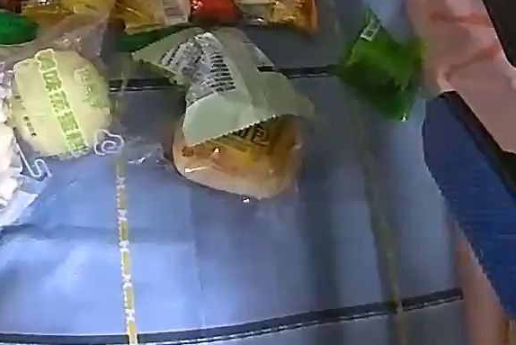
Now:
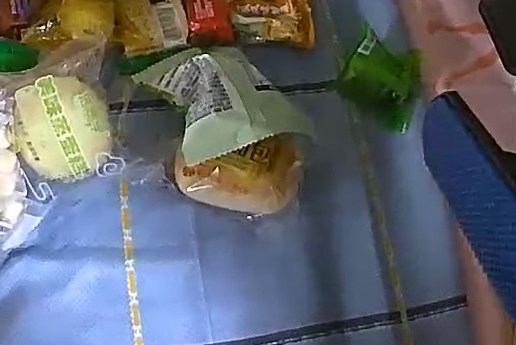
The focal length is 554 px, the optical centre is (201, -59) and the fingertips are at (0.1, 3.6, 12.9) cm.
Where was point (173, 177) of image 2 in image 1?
[172, 158]
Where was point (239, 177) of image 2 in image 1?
[238, 159]
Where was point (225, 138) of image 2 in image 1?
[226, 119]
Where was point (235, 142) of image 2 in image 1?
[235, 123]
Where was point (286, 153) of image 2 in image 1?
[286, 136]
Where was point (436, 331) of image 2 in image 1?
[430, 323]
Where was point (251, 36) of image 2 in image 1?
[253, 17]
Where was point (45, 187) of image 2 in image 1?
[41, 164]
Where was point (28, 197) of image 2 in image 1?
[23, 174]
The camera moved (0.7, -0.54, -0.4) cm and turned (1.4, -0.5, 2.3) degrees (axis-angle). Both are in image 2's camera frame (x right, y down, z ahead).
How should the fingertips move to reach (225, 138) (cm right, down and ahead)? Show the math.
In image 1: (226, 119)
Lens distortion: small
Without the rotation = (226, 119) rotated by (-1.4, 0.5, -2.3) degrees = (239, 133)
Parallax in x = 239 - 225 = 14 px
Pixels from centre = 239 - 201 = 38 px
Depth = (focal length * move right - pixels from centre * move ahead) / parallax = (554 * 0.7 - 38 * (-0.4)) / 14 = (387.8 - (-15.2)) / 14 = 403 / 14 = 28.8 cm
Right of the camera ~ 1.3 cm
Down from the camera ~ 10.7 cm
Offset = (right, down, depth) - fingertips = (1.3, 10.7, 28.8) - (0.1, 3.6, 12.9) = (1.2, 7.1, 15.9) cm
Would closing now pinch that exact spot? no
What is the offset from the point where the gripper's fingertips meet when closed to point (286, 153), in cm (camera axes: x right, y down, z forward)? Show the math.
In image 1: (286, 136)
Lens distortion: large, but it has little effect on this depth
Without the rotation = (286, 136) rotated by (-1.4, 0.5, -2.3) degrees = (300, 148)
Parallax in x = 300 - 286 = 14 px
Pixels from centre = 300 - 201 = 99 px
Depth = (focal length * move right - pixels from centre * move ahead) / parallax = (554 * 0.7 - 99 * (-0.4)) / 14 = (387.8 - (-39.6)) / 14 = 427.4 / 14 = 30.5 cm
Right of the camera ~ 5.0 cm
Down from the camera ~ 12.4 cm
Offset = (right, down, depth) - fingertips = (5.0, 12.4, 30.5) - (0.1, 3.6, 12.9) = (4.9, 8.8, 17.6) cm
Would closing now pinch that exact spot? no
